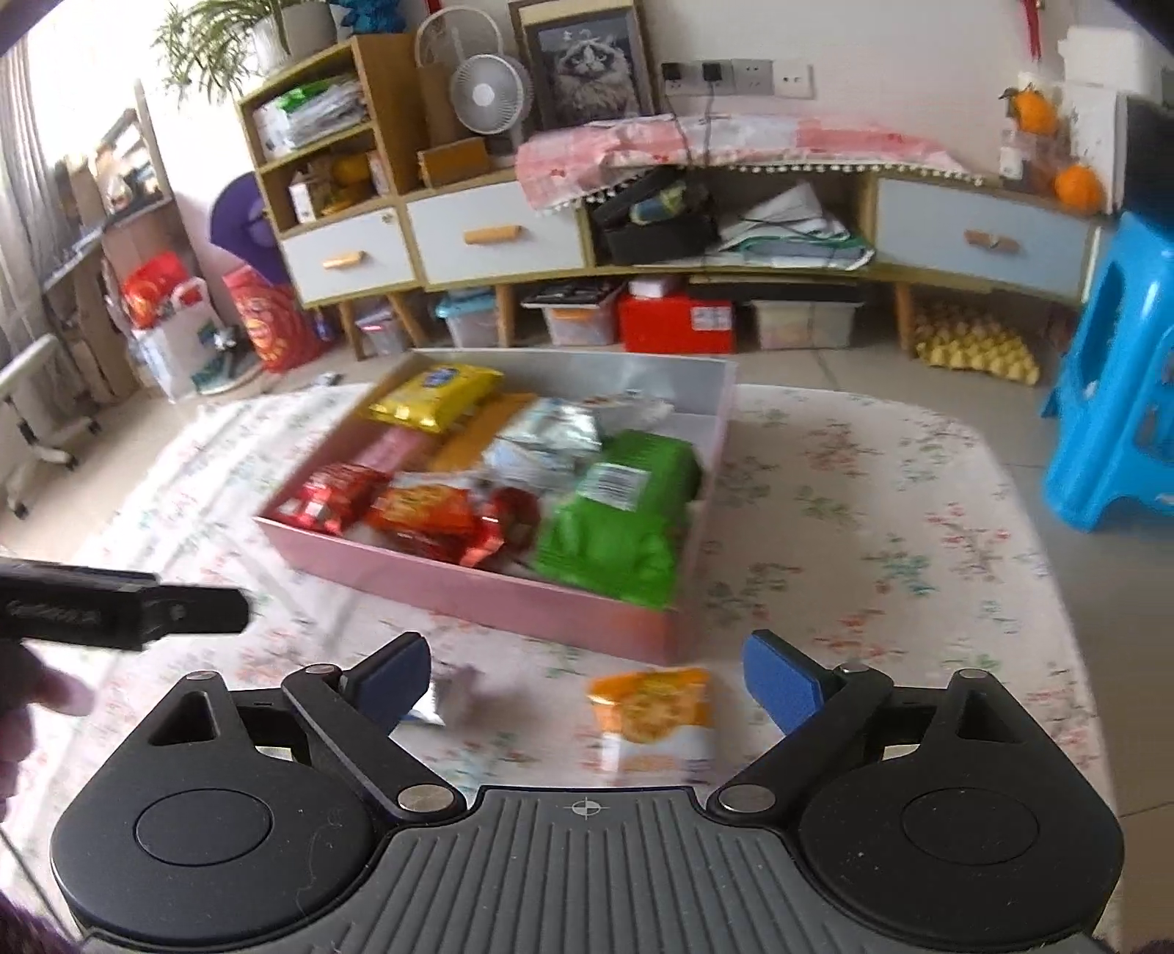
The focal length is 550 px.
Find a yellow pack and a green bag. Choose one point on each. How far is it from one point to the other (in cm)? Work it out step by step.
Yellow pack: at (437, 397), depth ≈ 33.9 cm
Green bag: at (624, 514), depth ≈ 21.4 cm
Gap across the image ≈ 13.3 cm
Depth gap = 33.9 - 21.4 = 12.5 cm
Distance = √(gap across the image² + depth gap²) = √(13.3² + 12.5²) = 18.3 cm
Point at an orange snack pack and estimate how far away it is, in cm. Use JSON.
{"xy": [654, 720], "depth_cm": 20.4}
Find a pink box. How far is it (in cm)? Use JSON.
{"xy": [514, 599], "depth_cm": 23.6}
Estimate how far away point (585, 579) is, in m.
0.216
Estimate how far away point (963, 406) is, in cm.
82.5
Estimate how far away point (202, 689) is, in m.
0.071
